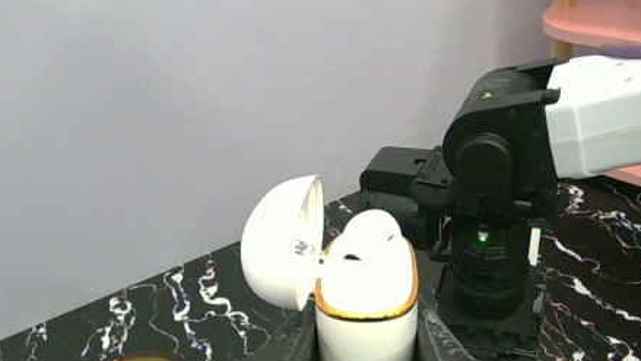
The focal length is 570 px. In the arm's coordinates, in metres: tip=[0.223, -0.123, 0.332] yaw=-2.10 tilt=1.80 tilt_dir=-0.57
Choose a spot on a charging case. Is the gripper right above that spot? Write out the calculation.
Charging case: pixel (362, 281)
Spot straight below the gripper: (365, 320)
Gap right in the picture ≈ 0.004 m
Gap up in the picture ≈ -0.016 m (measured parallel to the ground, though from here the point appears above the landing spot)
Picture right, in the arm's axes = (cos(yaw), sin(yaw)) = (cos(-2.10), sin(-2.10)) = (-0.505, -0.863)
Picture up, in the arm's axes = (-sin(yaw), cos(yaw)) = (0.863, -0.505)
Move = gap right × picture right + gap up × picture up = 0.004 × (-0.505, -0.863) + (-0.016) × (0.863, -0.505) = (-0.016, 0.005) m
Target = tip + move = (0.223, -0.123) + (-0.016, 0.005) = (0.207, -0.118) m
Distance to move = √((-0.016)² + 0.005²) = 0.017 m
Lined up (within 0.02 m)? 0.017 < 0.02, so yes
